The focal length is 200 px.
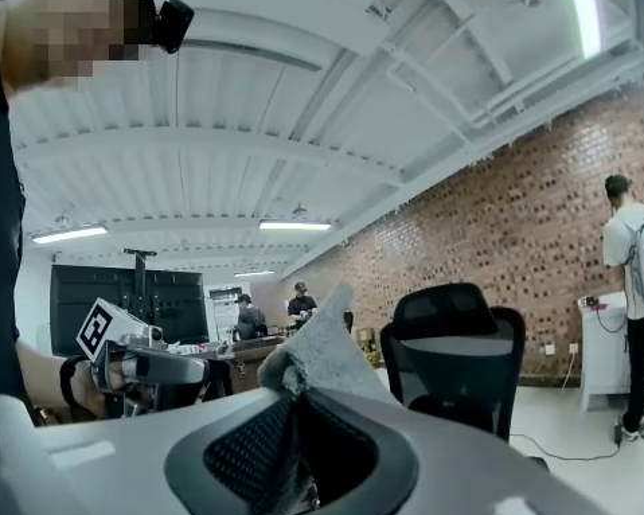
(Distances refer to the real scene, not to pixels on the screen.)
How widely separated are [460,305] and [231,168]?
2450 mm

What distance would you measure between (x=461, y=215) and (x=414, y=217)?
662mm

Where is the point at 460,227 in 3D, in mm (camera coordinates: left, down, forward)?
(-1632, -379, 2215)

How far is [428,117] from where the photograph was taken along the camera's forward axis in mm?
1889

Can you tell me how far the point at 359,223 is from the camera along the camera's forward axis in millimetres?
3608

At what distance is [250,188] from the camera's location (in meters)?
2.60

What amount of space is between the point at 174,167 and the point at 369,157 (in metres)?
2.29

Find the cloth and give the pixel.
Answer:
[319,339]

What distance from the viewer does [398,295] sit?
2934 millimetres

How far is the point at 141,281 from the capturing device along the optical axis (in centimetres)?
108.5

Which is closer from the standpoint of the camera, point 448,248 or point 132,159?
point 132,159

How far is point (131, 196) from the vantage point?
6.307 ft

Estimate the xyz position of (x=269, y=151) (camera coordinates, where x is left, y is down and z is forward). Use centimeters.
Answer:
(48.9, -104.9, 186.6)

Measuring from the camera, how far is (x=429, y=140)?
224.1 centimetres

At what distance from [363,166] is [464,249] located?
1561 millimetres

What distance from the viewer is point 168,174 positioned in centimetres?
187.5

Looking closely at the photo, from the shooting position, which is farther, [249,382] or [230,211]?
[230,211]

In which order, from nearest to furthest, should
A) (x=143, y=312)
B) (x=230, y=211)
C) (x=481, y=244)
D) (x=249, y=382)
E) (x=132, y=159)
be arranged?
(x=249, y=382) → (x=143, y=312) → (x=132, y=159) → (x=481, y=244) → (x=230, y=211)
